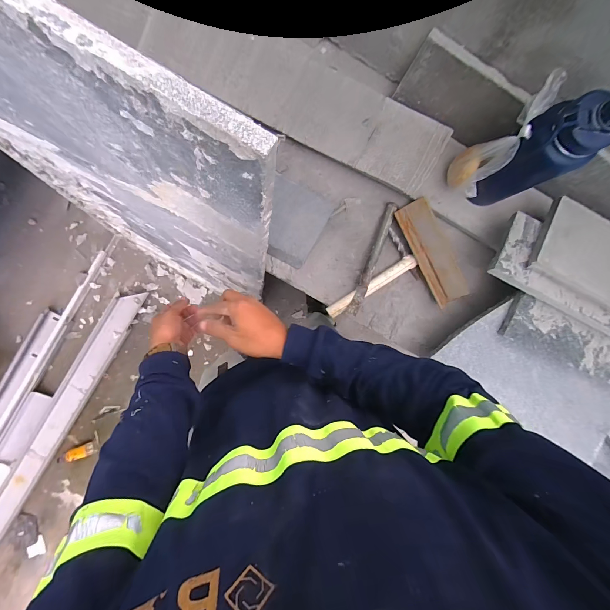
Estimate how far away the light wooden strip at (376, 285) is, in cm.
61.0
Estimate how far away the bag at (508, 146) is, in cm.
45.5
